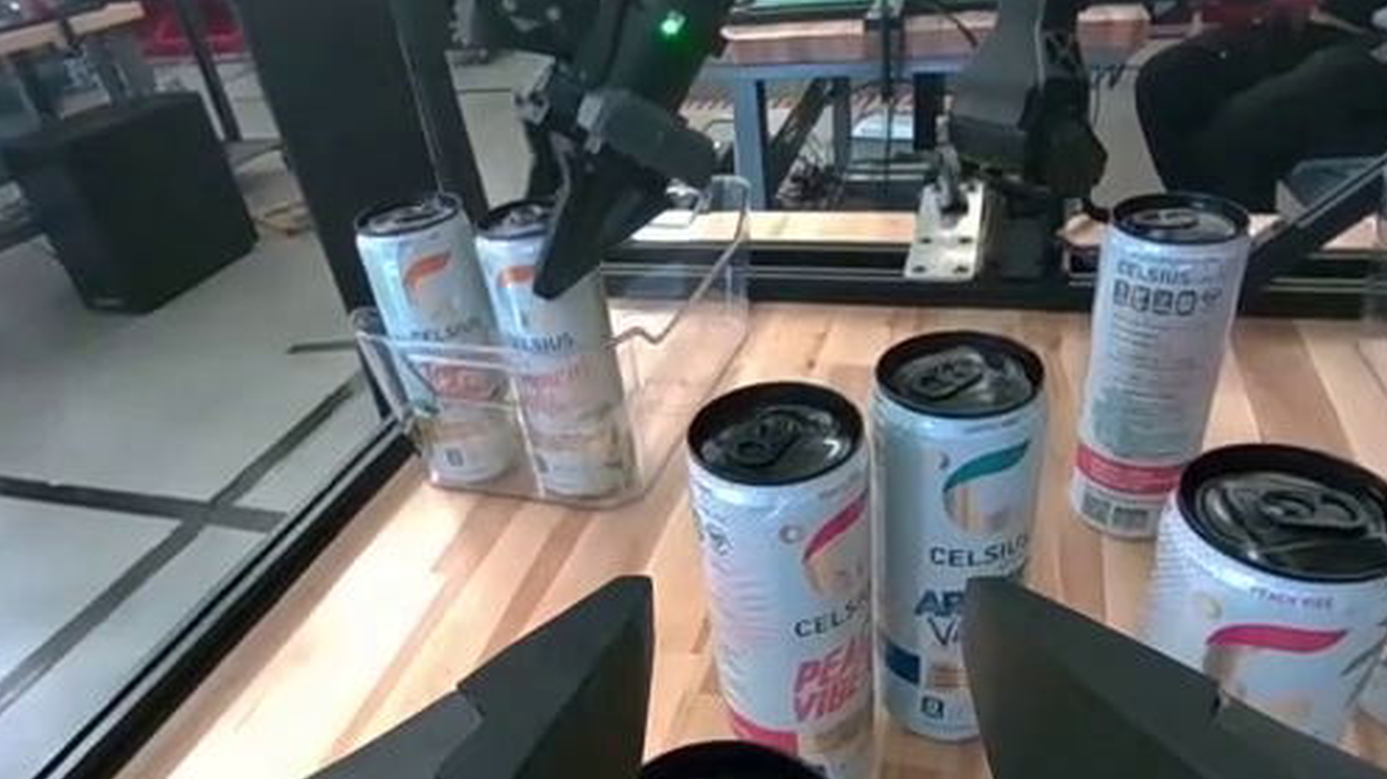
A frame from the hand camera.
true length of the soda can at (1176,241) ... 162 mm.
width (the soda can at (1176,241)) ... 53 mm.
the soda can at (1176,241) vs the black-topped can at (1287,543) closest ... The black-topped can.
